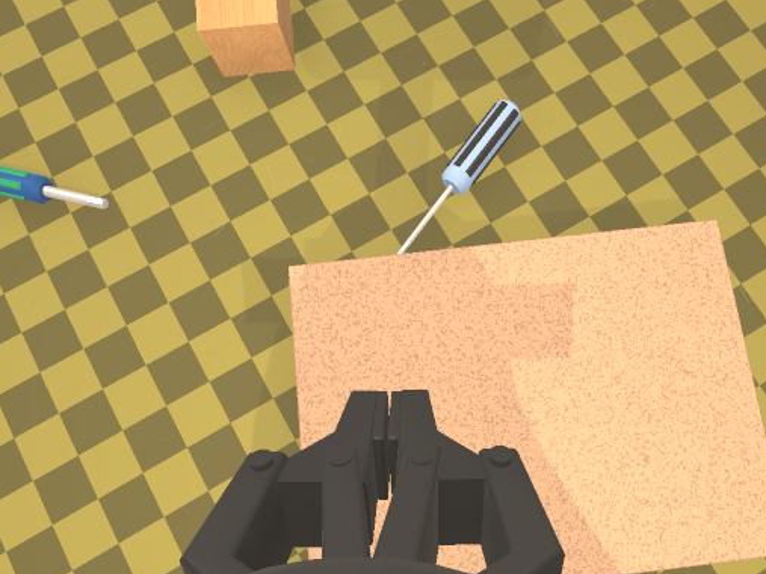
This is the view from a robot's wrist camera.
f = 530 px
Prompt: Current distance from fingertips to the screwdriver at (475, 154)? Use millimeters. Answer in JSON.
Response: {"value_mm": 262}

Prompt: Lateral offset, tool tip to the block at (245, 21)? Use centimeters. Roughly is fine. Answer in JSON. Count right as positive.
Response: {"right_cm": -11}

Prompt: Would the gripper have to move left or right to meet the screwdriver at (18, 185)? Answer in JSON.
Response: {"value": "left"}

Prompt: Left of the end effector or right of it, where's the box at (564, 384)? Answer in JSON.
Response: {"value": "right"}

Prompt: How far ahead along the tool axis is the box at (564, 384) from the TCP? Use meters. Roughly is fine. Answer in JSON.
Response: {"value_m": 0.11}

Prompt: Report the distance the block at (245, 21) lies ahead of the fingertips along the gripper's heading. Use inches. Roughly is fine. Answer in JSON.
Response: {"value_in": 12}

